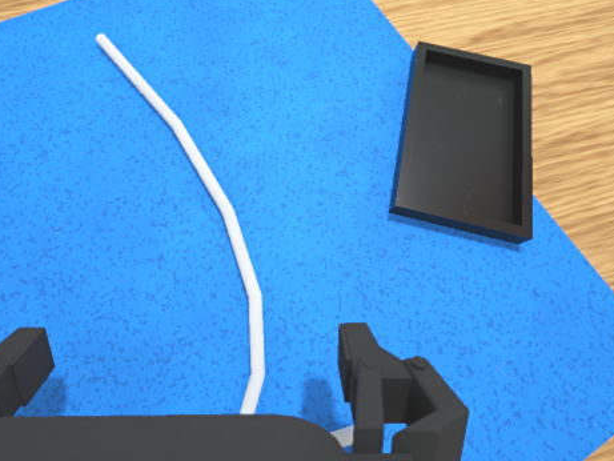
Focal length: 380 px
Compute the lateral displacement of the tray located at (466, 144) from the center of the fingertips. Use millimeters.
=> 143 millimeters right
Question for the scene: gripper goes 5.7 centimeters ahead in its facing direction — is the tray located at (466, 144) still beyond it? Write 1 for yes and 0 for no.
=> 1
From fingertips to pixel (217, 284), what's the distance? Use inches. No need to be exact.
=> ~2 inches
